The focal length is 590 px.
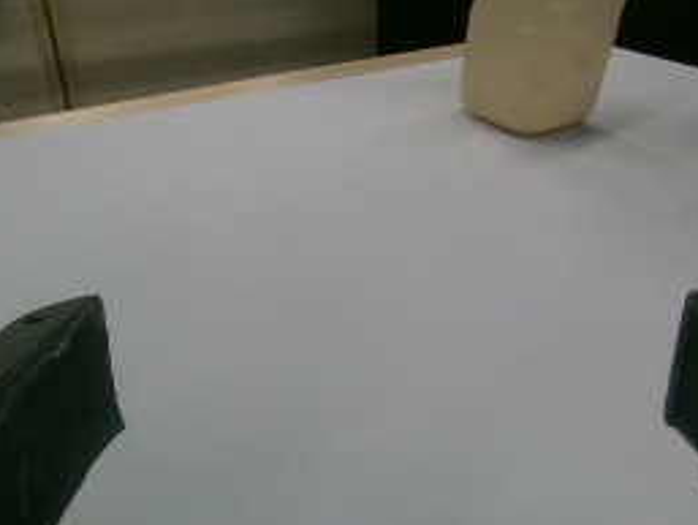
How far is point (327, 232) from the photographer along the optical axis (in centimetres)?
30.5

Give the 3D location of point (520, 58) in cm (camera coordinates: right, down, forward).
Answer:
(11.4, -13.6, 39.9)

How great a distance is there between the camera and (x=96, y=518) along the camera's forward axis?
16.5 cm

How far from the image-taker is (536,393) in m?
0.22

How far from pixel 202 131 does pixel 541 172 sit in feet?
0.75

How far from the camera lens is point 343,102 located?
0.48 m

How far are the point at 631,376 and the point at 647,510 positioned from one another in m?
0.06

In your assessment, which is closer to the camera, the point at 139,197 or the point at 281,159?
the point at 139,197

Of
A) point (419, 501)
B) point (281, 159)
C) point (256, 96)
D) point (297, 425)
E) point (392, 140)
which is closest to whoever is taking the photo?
point (419, 501)

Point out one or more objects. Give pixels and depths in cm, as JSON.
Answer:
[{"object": "cup", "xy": [544, 39], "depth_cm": 38.5}]

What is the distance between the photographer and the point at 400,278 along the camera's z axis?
0.27 meters

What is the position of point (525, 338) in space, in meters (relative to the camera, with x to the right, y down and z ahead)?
(0.072, 0.031, 0.241)

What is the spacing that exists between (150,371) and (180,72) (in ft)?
4.91

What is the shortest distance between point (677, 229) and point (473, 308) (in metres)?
0.15

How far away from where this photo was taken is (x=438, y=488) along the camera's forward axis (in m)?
0.18

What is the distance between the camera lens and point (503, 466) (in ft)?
0.61

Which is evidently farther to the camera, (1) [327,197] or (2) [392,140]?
(2) [392,140]

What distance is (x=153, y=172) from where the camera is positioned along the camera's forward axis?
1.164 ft
